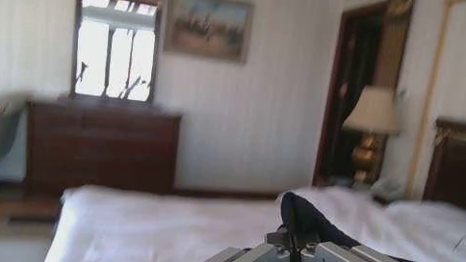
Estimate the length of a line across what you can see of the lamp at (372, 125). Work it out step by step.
Physical size ≈ 59.7 cm
Opposite edges: (354, 162), (390, 90)
Size in the image = sqrt((390 - 354)^2 + (162 - 90)^2) = 80 px
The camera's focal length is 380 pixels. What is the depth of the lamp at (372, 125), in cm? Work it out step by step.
Depth = focal length * physical size / size in the image = 380 * 59.7 / 80 = 283.6 cm
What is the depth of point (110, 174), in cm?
311.4
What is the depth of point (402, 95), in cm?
291.7
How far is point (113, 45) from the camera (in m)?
3.318
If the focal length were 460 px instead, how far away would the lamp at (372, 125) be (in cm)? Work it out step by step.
Depth = focal length * physical size / size in the image = 460 * 59.7 / 80 = 343.3 cm
